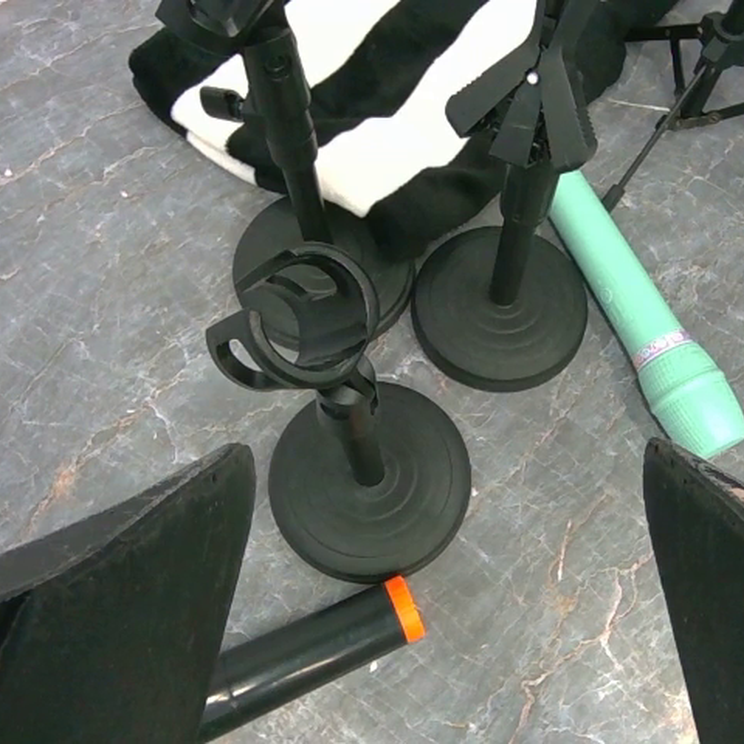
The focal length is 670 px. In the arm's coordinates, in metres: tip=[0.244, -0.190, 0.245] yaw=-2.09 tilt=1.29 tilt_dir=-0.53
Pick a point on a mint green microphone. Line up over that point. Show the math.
Mint green microphone: pixel (693, 403)
Spot straight below the gripper: (433, 578)
Offset right in the picture ~ 0.140 m
Offset up in the picture ~ 0.087 m
Picture right, in the arm's axes = (cos(yaw), sin(yaw)) = (cos(-2.09), sin(-2.09)) = (-0.496, -0.868)
Picture up, in the arm's axes = (-sin(yaw), cos(yaw)) = (0.868, -0.496)
Move = offset right * picture right + offset up * picture up = 0.140 * (-0.496, -0.868) + 0.087 * (0.868, -0.496) = (0.006, -0.165) m
New position = tip + move = (0.244, -0.190) + (0.006, -0.165) = (0.250, -0.355) m
Length of the move = sqrt(0.006**2 + (-0.165)**2) = 0.165 m
Lined up already (within 0.02 m)? 0.165 >= 0.02, so no
